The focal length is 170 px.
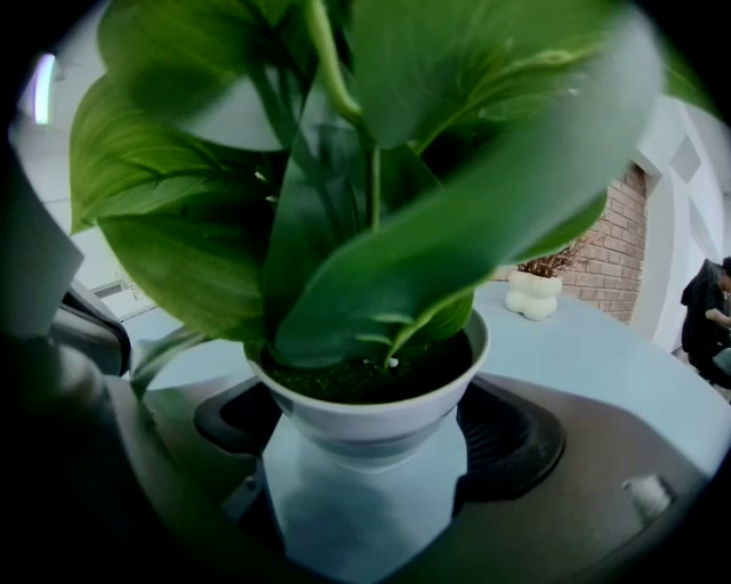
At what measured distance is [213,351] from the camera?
0.175 metres

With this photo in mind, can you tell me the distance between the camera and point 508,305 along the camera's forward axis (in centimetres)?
27.0

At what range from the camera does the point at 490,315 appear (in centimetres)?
25.9

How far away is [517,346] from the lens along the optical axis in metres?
0.173

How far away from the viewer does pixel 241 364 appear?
0.160 metres

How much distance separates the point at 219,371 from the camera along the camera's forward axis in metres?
0.145

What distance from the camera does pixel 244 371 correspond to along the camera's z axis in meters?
0.153

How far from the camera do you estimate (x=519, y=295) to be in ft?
0.809

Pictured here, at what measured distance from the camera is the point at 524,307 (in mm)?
238
